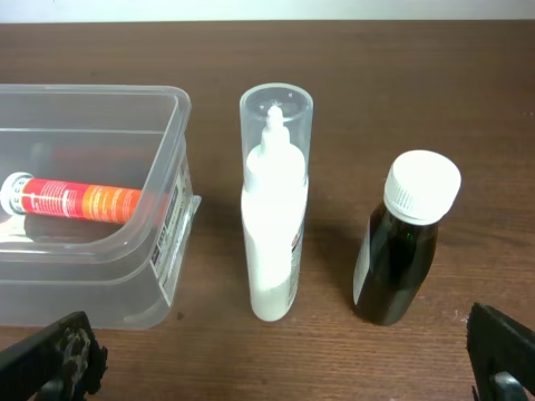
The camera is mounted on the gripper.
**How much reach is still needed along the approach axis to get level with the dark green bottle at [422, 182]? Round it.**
About 7cm along the axis.

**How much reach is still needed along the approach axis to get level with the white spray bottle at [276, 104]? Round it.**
About 8cm along the axis.

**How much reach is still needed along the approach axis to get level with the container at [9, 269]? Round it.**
About 7cm along the axis.

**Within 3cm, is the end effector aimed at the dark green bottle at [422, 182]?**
No

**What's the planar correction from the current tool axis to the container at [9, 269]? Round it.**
Move the gripper 12cm to the left and 3cm down.

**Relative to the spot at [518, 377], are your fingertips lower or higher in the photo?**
In the photo, the fingertips appear higher than the spot at [518, 377].

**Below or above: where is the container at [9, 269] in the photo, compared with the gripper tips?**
The container at [9, 269] appears above the gripper tips in the photo.

